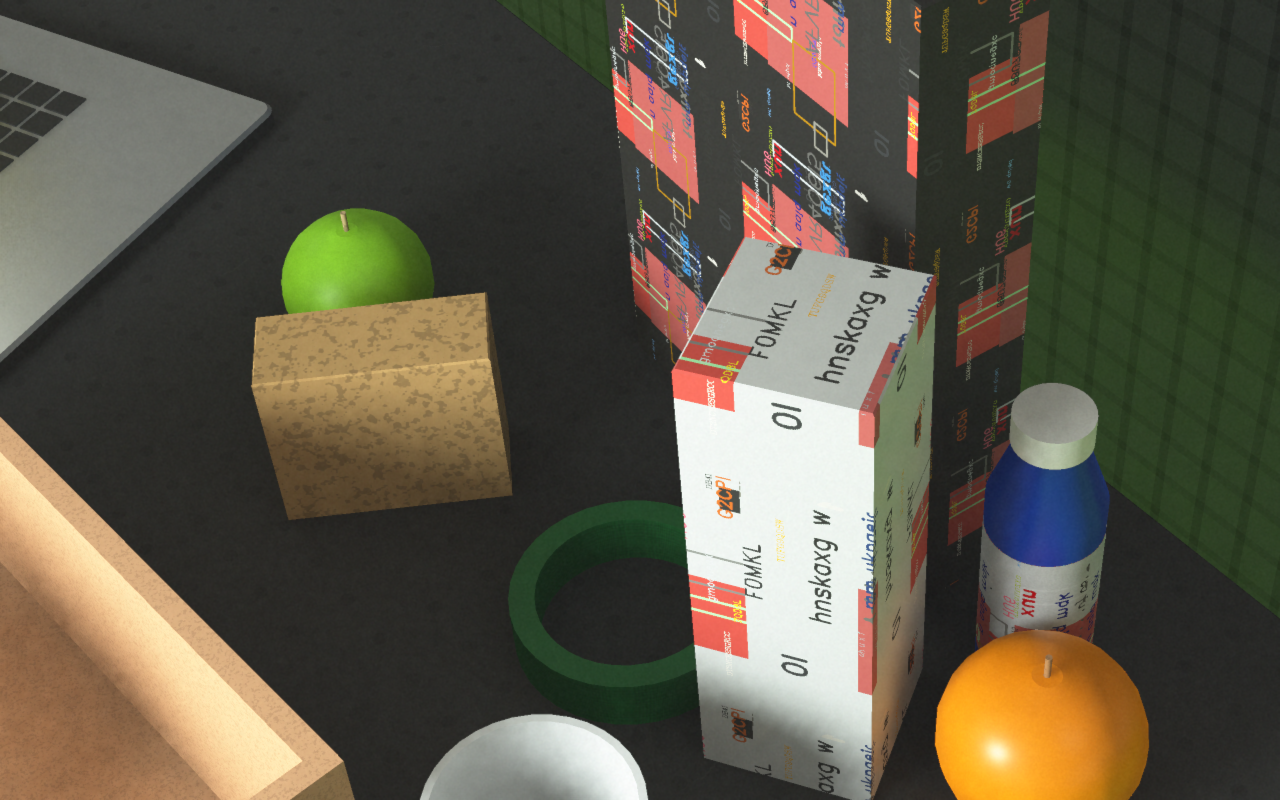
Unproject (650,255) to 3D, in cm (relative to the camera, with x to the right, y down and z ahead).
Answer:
(0.5, -6.3, 93.5)

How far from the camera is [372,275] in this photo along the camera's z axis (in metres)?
0.959

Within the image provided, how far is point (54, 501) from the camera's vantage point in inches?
30.87

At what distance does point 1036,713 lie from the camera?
0.749 metres

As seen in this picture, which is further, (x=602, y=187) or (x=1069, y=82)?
(x=602, y=187)

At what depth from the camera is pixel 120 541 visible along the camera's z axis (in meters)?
0.768

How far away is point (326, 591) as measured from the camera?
90.3cm

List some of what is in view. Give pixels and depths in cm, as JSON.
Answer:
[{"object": "bottle", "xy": [1044, 520], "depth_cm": 76.3}]

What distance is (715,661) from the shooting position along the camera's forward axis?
781mm

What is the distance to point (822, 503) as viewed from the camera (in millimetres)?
698

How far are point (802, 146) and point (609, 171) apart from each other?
1.070 feet

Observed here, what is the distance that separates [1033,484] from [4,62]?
674 millimetres

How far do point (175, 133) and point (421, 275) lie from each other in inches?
8.50

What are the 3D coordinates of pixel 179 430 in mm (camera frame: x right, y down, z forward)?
(-210, 14, 977)

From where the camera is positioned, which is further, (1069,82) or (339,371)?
(1069,82)

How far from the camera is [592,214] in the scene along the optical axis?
1.065 meters

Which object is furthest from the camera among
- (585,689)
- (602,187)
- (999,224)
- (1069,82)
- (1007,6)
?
(602,187)

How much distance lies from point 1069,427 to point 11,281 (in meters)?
0.546
